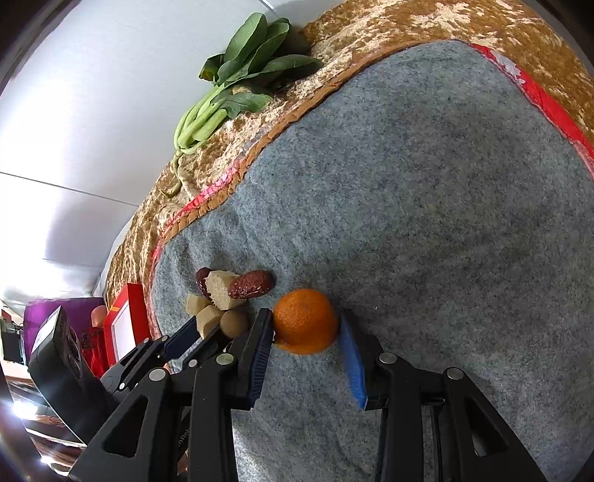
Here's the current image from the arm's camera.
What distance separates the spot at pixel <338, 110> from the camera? ~122 mm
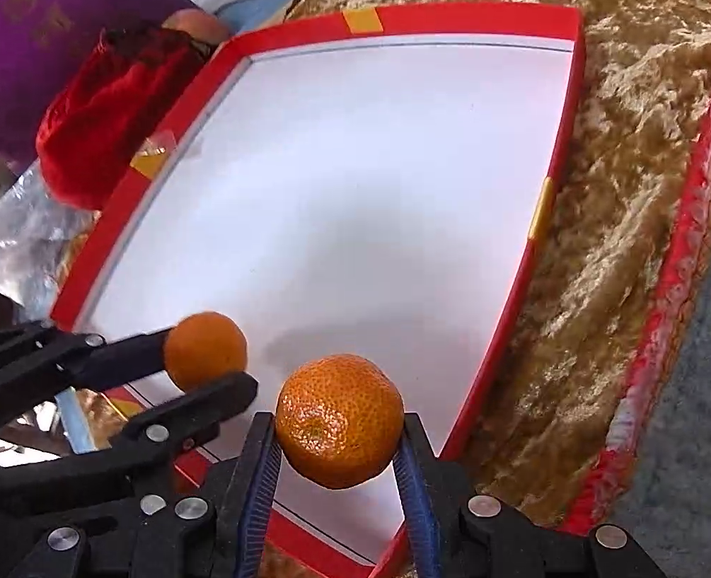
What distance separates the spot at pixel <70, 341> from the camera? ~147 mm
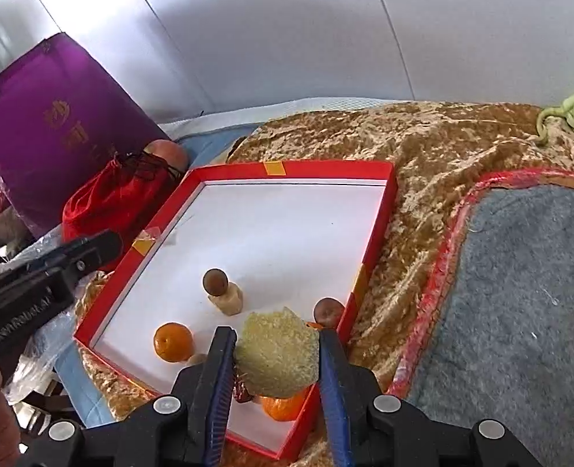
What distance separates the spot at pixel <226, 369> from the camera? ~97 mm
